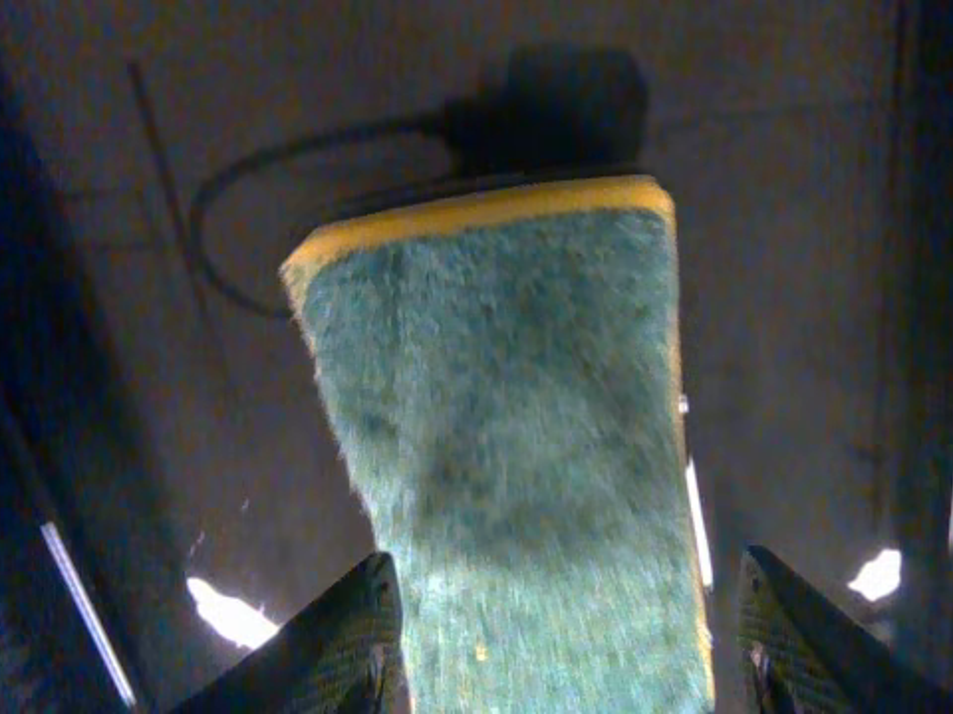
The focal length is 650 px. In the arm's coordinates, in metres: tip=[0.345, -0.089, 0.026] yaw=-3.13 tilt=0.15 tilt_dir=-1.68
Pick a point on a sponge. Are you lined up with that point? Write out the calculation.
Sponge: at (503, 397)
Spot straight below the gripper: (568, 565)
Gap right in the picture: about -0.010 m
Gap up in the picture: about 0.028 m
Picture right, in the arm's axes = (cos(yaw), sin(yaw)) = (cos(-3.13), sin(-3.13)) = (-1.000, -0.012)
Picture up, in the arm's axes = (-sin(yaw), cos(yaw)) = (0.012, -1.000)
Move = gap right * picture right + gap up * picture up = -0.010 * (-1.000, -0.012) + 0.028 * (0.012, -1.000) = (0.010, -0.028) m
New position = tip + move = (0.345, -0.089) + (0.010, -0.028) = (0.355, -0.117) m
Length of the move = sqrt(0.010^2 + (-0.028)^2) = 0.030 m
Lined up (within 0.02 m)? 0.030 >= 0.02, so no
